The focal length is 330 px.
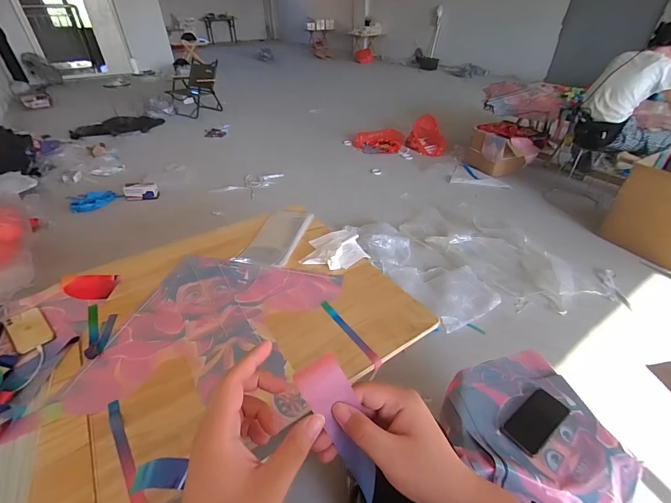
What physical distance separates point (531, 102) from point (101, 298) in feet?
8.249

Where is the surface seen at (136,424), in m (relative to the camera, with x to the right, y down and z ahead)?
(-0.388, 0.339, 0.647)

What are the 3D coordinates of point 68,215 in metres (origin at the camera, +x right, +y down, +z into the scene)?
(-1.680, -0.229, 2.089)

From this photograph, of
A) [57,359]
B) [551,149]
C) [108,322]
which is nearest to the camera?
[57,359]

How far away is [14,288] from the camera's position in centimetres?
160.5

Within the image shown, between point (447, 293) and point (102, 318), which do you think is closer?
point (102, 318)

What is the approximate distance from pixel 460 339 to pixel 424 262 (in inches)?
17.81

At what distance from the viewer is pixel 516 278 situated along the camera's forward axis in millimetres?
1645

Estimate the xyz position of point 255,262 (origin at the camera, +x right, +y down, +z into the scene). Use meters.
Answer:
(-0.250, 0.034, 1.034)

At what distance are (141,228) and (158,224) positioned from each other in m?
0.106

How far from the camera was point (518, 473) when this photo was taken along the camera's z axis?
0.635 meters

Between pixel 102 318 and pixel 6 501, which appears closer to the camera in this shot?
pixel 6 501

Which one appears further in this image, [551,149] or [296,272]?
[551,149]

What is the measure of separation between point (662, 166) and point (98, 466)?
2262 mm

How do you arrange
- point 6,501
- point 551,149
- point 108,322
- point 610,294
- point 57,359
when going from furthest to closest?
point 551,149 → point 610,294 → point 108,322 → point 57,359 → point 6,501

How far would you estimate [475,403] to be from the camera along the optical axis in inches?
30.66

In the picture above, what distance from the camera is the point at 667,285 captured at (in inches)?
67.18

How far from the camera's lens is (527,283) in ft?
5.300

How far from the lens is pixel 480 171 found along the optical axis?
2.401 meters

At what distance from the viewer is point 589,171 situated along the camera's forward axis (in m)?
1.902

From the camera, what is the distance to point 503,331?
149.7 centimetres

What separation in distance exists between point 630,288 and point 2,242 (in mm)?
3016

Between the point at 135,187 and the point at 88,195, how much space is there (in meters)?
0.338
